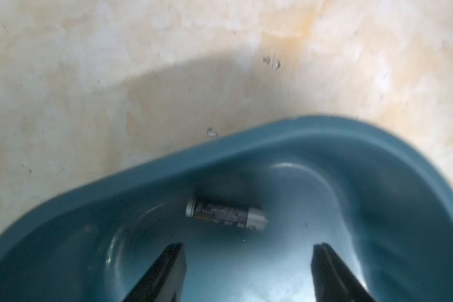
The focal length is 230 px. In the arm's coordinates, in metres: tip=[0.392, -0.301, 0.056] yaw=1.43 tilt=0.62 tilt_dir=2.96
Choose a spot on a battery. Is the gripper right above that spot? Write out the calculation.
Battery: pixel (243, 216)
Where the gripper would land: (253, 230)
Gap right in the picture ~ -0.006 m
Gap up in the picture ~ 0.007 m
Picture right, in the arm's axes = (cos(yaw), sin(yaw)) = (cos(1.43), sin(1.43)) = (0.140, 0.990)
Picture up, in the arm's axes = (-sin(yaw), cos(yaw)) = (-0.990, 0.140)
Move = gap right * picture right + gap up * picture up = -0.006 * (0.140, 0.990) + 0.007 * (-0.990, 0.140) = (-0.008, -0.005) m
Target = tip + move = (0.392, -0.301) + (-0.008, -0.005) = (0.384, -0.306) m
Distance to move = sqrt((-0.008)**2 + (-0.005)**2) = 0.009 m
Lined up (within 0.02 m)? 0.009 < 0.02, so yes
